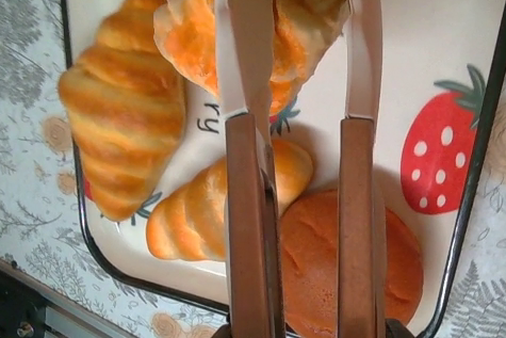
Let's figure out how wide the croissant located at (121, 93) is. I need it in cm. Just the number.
6.7
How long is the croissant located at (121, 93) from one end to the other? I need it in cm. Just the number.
11.5
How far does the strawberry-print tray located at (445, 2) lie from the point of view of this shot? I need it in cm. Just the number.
20.1
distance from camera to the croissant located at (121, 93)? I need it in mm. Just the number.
232
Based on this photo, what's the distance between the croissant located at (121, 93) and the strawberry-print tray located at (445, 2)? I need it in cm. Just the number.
17.8
